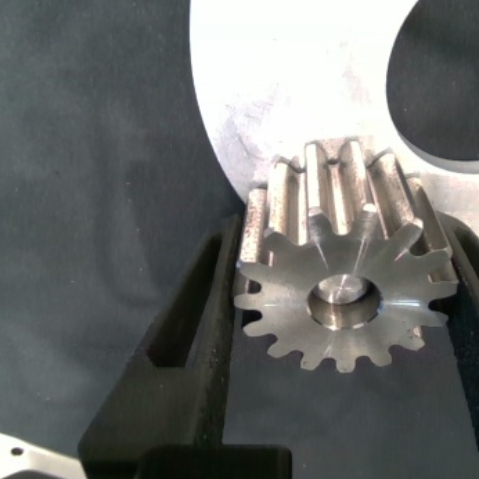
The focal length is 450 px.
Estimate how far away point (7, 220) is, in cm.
13.6
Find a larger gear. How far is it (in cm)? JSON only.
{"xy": [346, 267], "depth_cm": 9.5}
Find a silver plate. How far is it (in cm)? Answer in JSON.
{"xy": [288, 56], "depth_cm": 9.9}
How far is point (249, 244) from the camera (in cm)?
9.7
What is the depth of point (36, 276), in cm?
14.9
